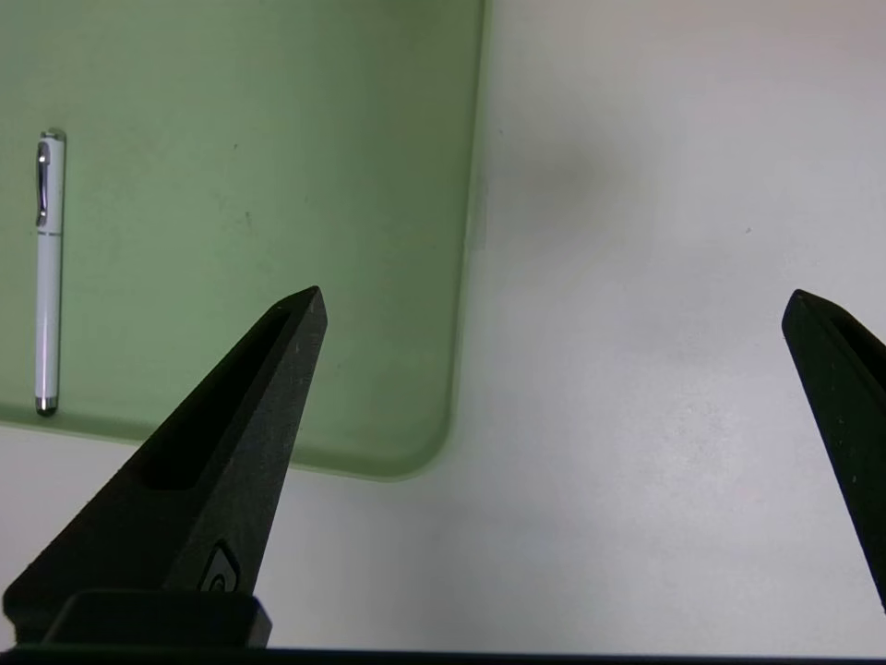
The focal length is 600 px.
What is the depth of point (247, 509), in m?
0.090
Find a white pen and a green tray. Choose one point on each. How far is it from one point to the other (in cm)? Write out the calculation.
White pen: pixel (48, 276), depth ≈ 29.2 cm
Green tray: pixel (274, 139), depth ≈ 28.0 cm
Difference in the image plane ≈ 13.2 cm
Depth difference = 29.2 − 28.0 = 1.2 cm
Straight-line distance = √(difference in the image plane² + depth difference²) = √(13.2² + 1.2²) = 13.3 cm
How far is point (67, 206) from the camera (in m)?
0.291
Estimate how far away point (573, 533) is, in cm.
28.4
